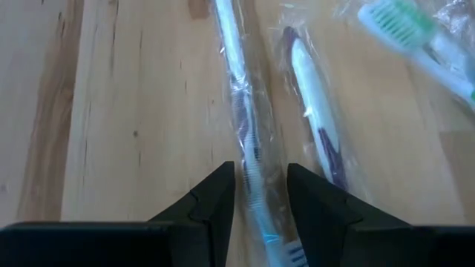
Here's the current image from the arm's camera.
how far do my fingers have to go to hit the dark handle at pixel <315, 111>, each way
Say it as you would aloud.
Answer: twenty-five millimetres right, twenty-eight millimetres up and twelve millimetres forward
